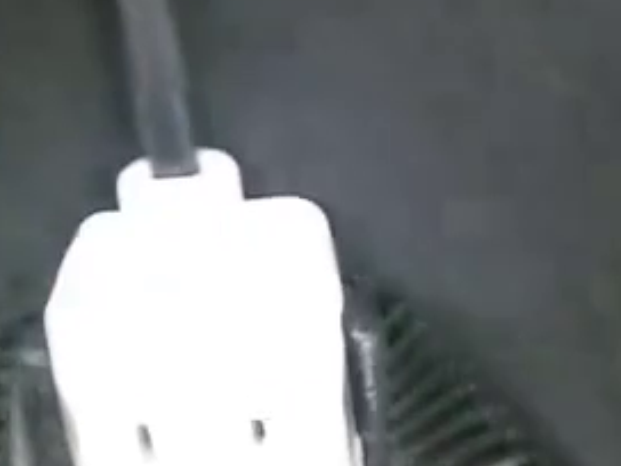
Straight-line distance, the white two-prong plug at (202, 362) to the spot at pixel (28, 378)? 2.0 cm
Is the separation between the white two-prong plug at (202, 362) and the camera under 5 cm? no
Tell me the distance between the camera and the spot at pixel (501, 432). 10.3 cm
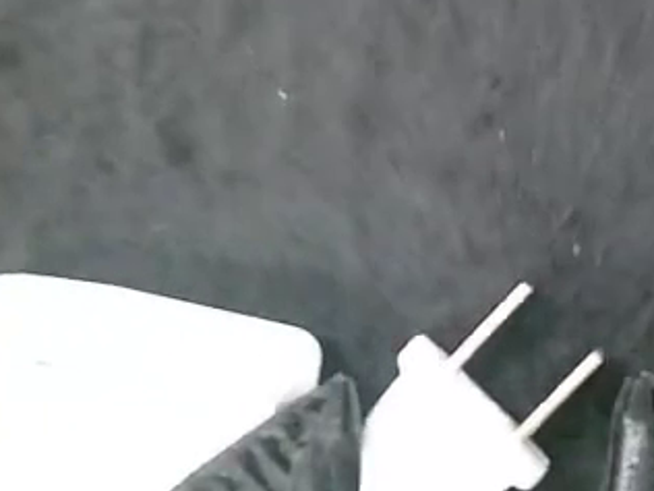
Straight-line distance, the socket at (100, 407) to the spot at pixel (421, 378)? 4.5 cm
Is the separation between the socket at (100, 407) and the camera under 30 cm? yes
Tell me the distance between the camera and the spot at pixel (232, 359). 12.9 cm
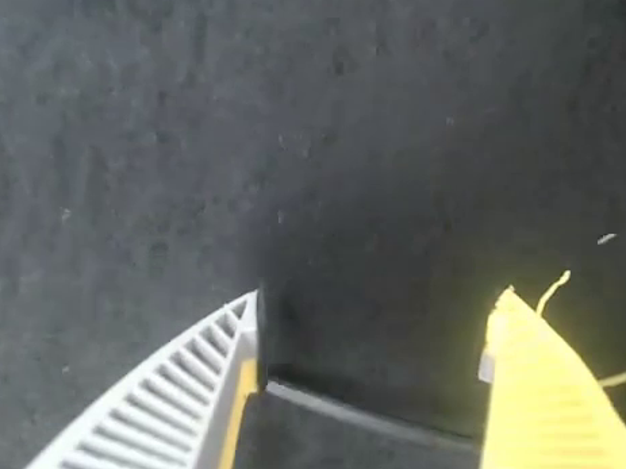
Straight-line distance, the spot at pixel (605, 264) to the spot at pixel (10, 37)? 13.0 cm
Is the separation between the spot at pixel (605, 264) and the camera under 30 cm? yes
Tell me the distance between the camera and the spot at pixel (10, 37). 12.2 cm
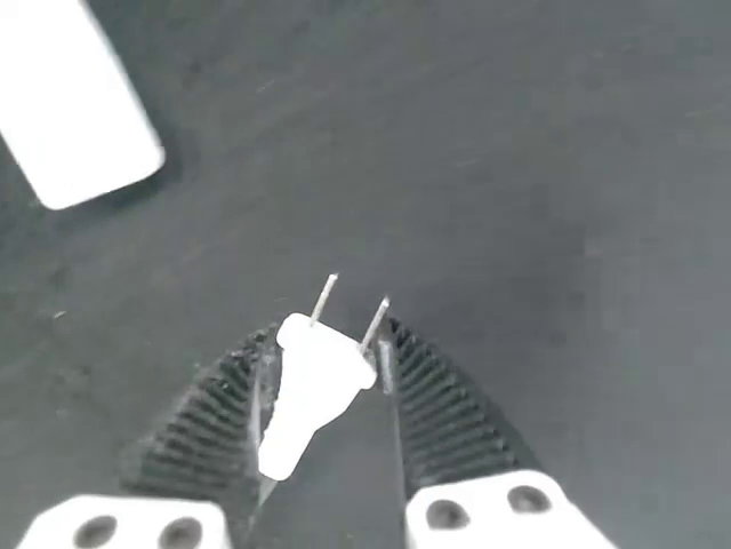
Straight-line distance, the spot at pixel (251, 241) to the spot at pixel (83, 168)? 5.4 cm
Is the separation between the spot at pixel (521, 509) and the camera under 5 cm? no
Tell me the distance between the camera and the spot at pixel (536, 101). 19.5 cm
